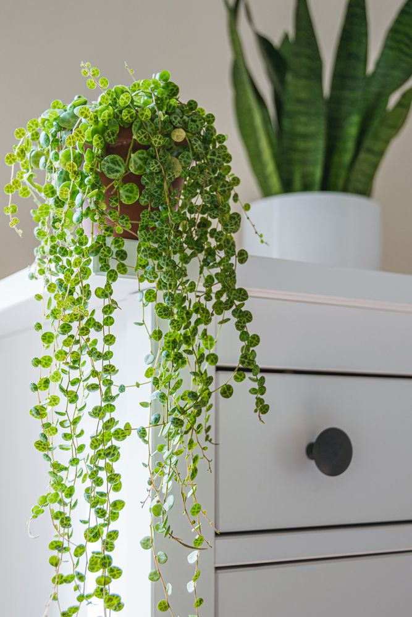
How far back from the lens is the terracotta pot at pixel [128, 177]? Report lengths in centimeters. Approximately 70.8 cm
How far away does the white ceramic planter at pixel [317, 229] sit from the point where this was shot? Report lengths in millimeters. Approximately 1026 mm
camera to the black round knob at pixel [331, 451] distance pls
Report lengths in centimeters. Approximately 77.4 cm
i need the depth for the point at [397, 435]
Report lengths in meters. Approximately 0.841 m
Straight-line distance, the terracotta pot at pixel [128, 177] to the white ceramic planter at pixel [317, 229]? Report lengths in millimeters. Approximately 360 mm
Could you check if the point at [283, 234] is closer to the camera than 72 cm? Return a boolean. False
